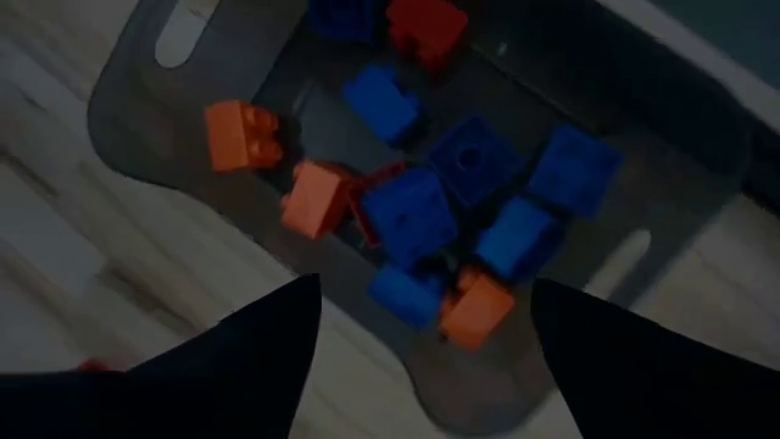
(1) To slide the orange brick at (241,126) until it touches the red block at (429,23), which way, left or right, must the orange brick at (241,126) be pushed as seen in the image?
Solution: right
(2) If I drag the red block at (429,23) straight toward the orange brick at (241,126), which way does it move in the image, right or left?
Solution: left
